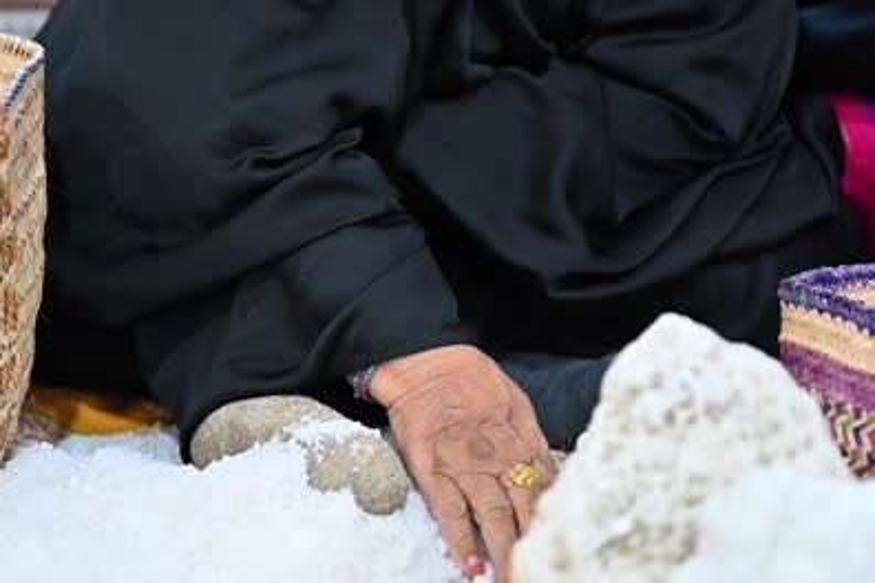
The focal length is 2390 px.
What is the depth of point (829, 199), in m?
1.767
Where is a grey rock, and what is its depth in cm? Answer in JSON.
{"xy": [323, 456], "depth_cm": 145.6}
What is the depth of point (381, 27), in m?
1.602
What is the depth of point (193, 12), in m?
1.562
